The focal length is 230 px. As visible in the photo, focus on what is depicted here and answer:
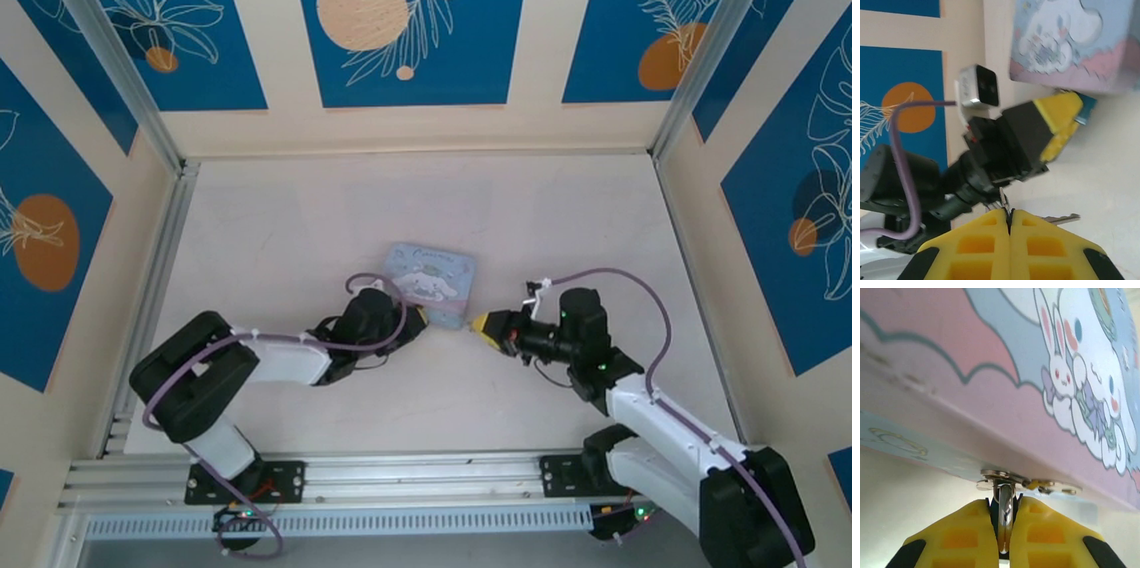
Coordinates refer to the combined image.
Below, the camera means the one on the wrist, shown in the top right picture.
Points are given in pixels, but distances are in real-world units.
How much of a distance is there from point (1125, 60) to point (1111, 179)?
151mm

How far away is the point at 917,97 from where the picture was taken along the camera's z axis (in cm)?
74.1

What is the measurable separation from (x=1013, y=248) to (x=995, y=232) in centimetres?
1.0

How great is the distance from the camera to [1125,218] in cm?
21.5

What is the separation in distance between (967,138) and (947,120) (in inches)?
22.69

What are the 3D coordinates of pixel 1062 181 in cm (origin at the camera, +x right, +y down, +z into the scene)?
(8.9, 5.9, 32.2)

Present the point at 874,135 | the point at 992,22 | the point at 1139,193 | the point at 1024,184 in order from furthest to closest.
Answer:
the point at 874,135
the point at 992,22
the point at 1024,184
the point at 1139,193

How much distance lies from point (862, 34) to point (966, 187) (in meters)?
0.695

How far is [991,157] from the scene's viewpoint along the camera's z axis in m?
0.199

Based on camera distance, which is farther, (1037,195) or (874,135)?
(874,135)

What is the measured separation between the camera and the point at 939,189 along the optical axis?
243 mm

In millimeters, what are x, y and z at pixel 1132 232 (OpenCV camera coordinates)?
(124, 86, 208)

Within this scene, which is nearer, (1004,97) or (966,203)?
(966,203)

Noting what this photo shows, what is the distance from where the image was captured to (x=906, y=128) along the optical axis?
73.4cm

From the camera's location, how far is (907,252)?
28.6cm

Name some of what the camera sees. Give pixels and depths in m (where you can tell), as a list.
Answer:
- padlock [1086, 110]: 0.197 m
- key [1061, 219]

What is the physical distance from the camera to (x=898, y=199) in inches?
8.36

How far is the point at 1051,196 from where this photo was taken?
1.169 ft
